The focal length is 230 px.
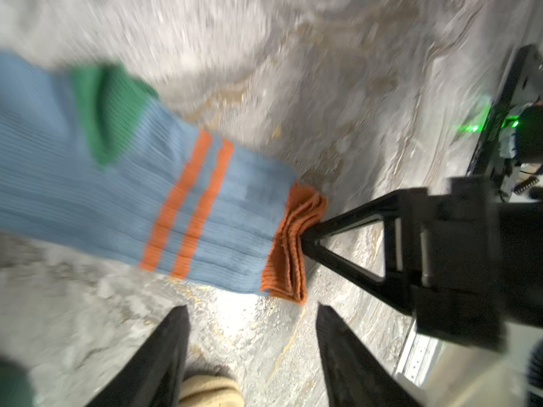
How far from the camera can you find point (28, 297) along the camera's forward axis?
5.00 inches

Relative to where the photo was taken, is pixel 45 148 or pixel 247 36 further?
pixel 247 36

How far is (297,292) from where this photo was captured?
19.3 centimetres

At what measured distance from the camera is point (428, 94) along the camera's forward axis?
25.0 centimetres

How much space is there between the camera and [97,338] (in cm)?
14.6

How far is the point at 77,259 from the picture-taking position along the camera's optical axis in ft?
0.442

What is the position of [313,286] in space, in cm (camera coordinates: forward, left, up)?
(21.9, -3.8, -7.1)

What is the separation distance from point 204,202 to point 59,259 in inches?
3.60

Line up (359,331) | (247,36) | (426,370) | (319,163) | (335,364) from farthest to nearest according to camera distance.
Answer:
(426,370)
(359,331)
(319,163)
(247,36)
(335,364)

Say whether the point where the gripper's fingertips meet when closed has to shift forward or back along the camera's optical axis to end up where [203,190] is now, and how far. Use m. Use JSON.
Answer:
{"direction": "forward", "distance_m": 0.060}

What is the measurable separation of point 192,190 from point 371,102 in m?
0.180

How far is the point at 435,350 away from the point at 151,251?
35.5 centimetres

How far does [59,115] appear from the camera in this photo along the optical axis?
0.115m

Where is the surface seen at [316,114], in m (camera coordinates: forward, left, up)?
(0.195, -0.037, 0.072)

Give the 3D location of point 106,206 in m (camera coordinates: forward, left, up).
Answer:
(0.132, 0.101, -0.002)

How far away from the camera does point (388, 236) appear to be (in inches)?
5.65

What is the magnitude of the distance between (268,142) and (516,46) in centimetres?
36.6

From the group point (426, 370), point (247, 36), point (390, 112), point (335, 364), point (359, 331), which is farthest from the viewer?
point (426, 370)

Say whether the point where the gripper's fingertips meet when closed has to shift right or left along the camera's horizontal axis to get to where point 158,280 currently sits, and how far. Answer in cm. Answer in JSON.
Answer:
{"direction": "left", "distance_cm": 7.2}

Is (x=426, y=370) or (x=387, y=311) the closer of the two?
(x=387, y=311)

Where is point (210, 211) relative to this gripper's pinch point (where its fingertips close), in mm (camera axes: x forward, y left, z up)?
(65, 36, 41)

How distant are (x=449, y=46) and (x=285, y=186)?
24.1cm

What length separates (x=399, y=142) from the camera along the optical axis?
24.1cm

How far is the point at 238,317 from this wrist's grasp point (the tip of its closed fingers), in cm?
10.3

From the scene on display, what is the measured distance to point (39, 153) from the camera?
0.114 meters

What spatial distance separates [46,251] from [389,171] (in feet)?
0.926

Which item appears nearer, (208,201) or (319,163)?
(208,201)
